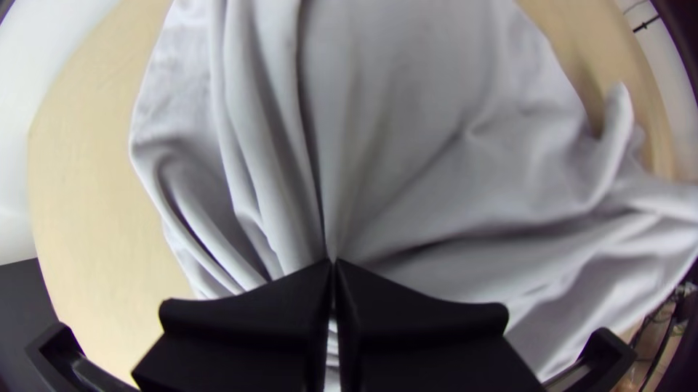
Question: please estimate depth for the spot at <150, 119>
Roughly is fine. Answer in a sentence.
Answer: Seen from the camera, the spot at <150, 119> lies at a depth of 133 mm.

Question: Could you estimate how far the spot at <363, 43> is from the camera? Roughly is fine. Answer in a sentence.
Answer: The image puts the spot at <363, 43> at a depth of 125 mm.

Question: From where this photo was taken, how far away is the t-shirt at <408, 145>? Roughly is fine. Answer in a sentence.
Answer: Relative to the camera, the t-shirt at <408, 145> sits at a depth of 125 mm.

